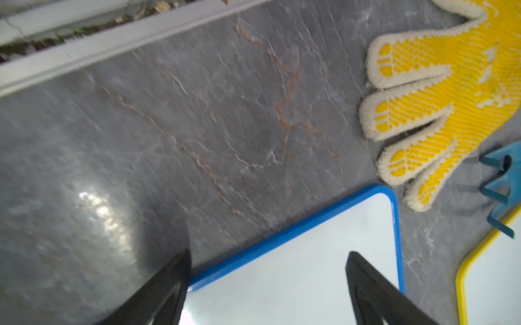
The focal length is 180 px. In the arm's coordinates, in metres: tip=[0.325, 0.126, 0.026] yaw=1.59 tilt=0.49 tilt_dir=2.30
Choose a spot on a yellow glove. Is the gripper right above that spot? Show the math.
Yellow glove: pixel (462, 62)
Going straight down, the gripper lands at: (253, 247)
Error right in the picture ≈ 0.169 m
Error up in the picture ≈ 0.112 m
Picture right, in the arm's axes = (cos(yaw), sin(yaw)) = (cos(1.59), sin(1.59)) = (-0.019, 1.000)
Picture up, in the arm's axes = (-sin(yaw), cos(yaw)) = (-1.000, -0.019)
Move = error right * picture right + error up * picture up = 0.169 * (-0.019, 1.000) + 0.112 * (-1.000, -0.019) = (-0.115, 0.167) m
New position = tip + move = (0.325, 0.126) + (-0.115, 0.167) = (0.210, 0.293) m
Distance to move = sqrt((-0.115)^2 + 0.167^2) = 0.203 m
Lined up (within 0.02 m)? 0.203 >= 0.02, so no
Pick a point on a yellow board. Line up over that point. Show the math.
Yellow board: pixel (476, 253)
Going straight down, the gripper lands at: (253, 247)
Error right in the picture ≈ 0.258 m
Error up in the picture ≈ -0.065 m
Picture right, in the arm's axes = (cos(yaw), sin(yaw)) = (cos(1.59), sin(1.59)) = (-0.019, 1.000)
Picture up, in the arm's axes = (-sin(yaw), cos(yaw)) = (-1.000, -0.019)
Move = error right * picture right + error up * picture up = 0.258 * (-0.019, 1.000) + (-0.065) * (-1.000, -0.019) = (0.060, 0.259) m
New position = tip + move = (0.325, 0.126) + (0.060, 0.259) = (0.385, 0.385) m
Distance to move = sqrt(0.060^2 + 0.259^2) = 0.266 m
Lined up to begin with (within 0.02 m)? 0.266 >= 0.02, so no
